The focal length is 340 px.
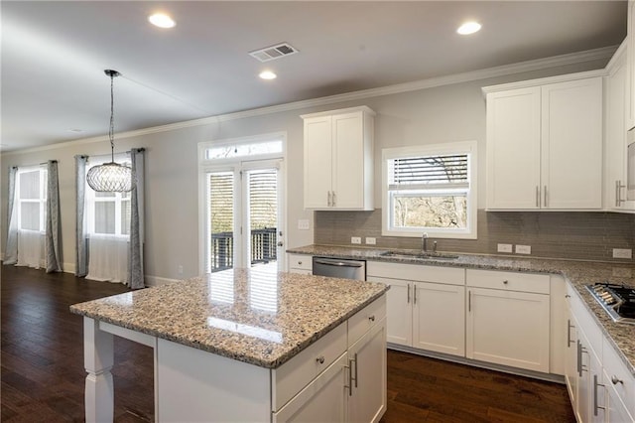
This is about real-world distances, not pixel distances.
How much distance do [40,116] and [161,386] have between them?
5.75 m

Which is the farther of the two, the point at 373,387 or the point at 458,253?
the point at 458,253

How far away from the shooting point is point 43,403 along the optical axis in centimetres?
248

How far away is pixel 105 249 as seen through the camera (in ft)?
21.4

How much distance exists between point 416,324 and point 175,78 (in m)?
3.54

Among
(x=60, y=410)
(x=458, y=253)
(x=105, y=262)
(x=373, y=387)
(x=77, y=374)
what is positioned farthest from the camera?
(x=105, y=262)

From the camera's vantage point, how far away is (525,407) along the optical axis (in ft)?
8.01

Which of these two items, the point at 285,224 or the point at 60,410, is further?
the point at 285,224

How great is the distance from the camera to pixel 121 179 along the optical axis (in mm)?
3865

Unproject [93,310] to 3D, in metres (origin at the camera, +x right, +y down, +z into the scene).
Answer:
(-1.11, 0.49, 1.70)

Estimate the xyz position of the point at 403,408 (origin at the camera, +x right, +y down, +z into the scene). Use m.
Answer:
(0.61, 1.40, 2.43)

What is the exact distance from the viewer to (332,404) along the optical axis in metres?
1.56

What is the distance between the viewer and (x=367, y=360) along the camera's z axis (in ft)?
6.31

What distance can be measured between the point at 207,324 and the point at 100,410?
898 millimetres

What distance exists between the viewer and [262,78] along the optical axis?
373cm

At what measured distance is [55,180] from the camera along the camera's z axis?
7.46 meters

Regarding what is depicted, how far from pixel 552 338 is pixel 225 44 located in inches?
142

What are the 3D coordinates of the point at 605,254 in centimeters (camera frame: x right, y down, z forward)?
(255, 38, 303)

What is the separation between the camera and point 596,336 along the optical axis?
1.63 metres

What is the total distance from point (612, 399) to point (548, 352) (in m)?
1.55

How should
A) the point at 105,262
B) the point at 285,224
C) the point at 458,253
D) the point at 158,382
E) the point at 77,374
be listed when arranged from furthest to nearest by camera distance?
the point at 105,262 > the point at 285,224 > the point at 458,253 > the point at 77,374 > the point at 158,382

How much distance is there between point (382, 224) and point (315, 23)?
2.28 meters
